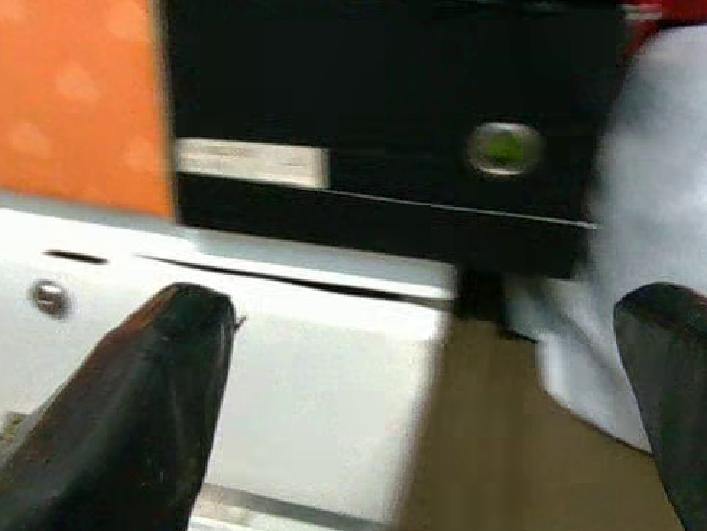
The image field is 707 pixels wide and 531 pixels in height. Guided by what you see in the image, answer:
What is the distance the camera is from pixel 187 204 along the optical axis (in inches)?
11.53

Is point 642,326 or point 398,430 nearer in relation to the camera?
point 642,326

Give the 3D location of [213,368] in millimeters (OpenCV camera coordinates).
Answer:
(-21, 15, 88)

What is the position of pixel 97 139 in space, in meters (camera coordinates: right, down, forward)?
(-0.125, -0.061, 0.293)

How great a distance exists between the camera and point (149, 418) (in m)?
0.066

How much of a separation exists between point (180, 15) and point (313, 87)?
0.062 m

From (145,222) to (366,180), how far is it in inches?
5.03

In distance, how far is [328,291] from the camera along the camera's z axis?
0.307 m

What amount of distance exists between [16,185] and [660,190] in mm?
326

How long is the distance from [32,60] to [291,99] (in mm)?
127

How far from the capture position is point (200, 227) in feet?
0.975

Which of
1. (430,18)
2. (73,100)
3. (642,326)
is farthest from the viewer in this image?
(73,100)

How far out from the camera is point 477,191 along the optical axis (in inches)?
10.33

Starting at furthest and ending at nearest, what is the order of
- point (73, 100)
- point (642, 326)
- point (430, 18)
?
point (73, 100) → point (430, 18) → point (642, 326)

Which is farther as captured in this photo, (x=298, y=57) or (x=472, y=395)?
(x=472, y=395)

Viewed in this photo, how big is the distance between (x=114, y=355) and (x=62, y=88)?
25.8cm

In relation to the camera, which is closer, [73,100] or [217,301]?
[217,301]

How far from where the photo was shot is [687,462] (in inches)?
3.02

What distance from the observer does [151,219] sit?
317 mm

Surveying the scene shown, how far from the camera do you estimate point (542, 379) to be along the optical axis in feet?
1.036

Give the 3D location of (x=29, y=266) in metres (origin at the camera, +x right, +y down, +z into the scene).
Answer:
(-0.176, 0.001, 0.329)

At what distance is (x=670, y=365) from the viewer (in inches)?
3.20

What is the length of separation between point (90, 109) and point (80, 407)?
25.9 centimetres
